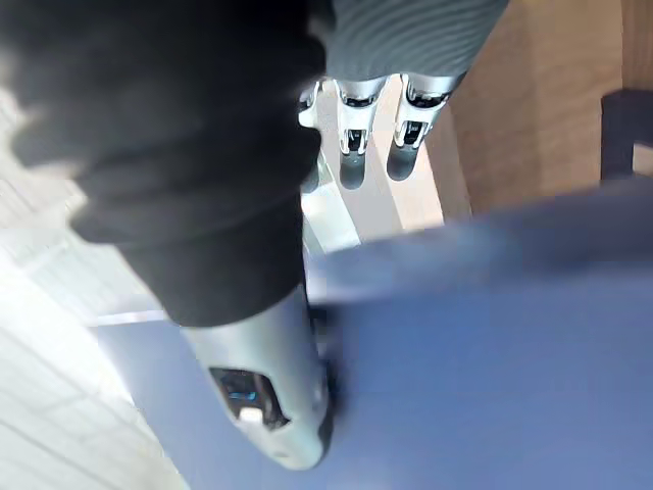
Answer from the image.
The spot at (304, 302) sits 0.08 meters from the camera.
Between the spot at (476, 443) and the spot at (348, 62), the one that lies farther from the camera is the spot at (476, 443).
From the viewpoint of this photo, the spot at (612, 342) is 0.07 meters away.
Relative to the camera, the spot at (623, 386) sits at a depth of 0.07 meters.
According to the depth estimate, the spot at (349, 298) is 0.09 meters from the camera.
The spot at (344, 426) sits 0.12 meters from the camera.
